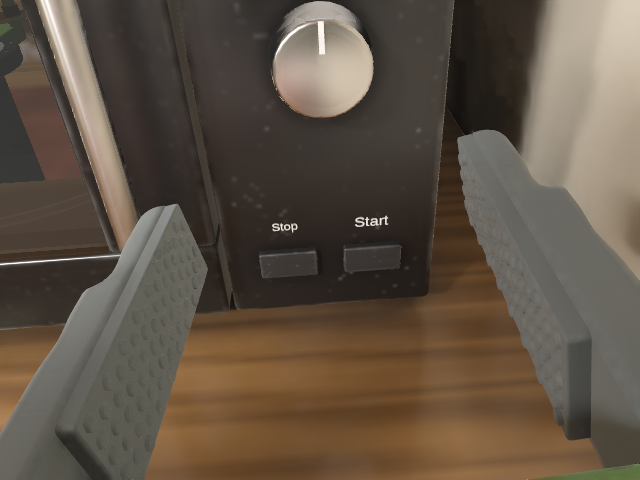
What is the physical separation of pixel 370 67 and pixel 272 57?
0.123ft

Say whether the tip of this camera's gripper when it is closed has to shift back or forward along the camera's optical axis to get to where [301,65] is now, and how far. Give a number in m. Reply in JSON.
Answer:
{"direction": "forward", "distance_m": 0.060}

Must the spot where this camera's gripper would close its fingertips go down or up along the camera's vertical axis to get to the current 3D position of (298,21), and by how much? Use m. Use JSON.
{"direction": "up", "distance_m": 0.069}

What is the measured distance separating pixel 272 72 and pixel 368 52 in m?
0.04

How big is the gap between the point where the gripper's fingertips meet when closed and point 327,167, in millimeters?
114

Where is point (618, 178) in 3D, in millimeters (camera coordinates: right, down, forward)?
(145, -30, 265)

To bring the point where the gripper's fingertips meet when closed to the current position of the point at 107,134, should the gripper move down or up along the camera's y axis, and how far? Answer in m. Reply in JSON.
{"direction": "up", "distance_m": 0.027}

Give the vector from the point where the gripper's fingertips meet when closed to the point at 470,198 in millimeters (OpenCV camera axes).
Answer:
(35, 2, -16)

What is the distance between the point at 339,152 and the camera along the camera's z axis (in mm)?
253

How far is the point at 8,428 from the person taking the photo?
0.276ft

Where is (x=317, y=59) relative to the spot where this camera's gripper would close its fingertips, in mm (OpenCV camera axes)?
(-2, -56, 59)

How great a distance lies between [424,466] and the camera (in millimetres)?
244

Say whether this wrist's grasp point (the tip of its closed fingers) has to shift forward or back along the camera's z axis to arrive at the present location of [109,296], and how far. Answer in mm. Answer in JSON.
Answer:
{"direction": "back", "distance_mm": 38}

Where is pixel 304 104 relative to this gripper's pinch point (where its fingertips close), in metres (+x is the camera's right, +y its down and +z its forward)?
(-0.007, -0.042, 0.070)

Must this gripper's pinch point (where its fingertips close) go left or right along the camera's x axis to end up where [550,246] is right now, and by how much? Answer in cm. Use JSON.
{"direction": "right", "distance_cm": 3.6}

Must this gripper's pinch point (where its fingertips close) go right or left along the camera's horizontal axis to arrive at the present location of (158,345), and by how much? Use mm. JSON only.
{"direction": "left", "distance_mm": 34}

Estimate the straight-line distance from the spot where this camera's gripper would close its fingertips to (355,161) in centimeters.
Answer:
11.4

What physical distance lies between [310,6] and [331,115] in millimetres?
41

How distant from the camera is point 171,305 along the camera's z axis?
0.12 meters

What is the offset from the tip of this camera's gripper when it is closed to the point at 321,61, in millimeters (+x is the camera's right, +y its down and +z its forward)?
(0, -56, 60)
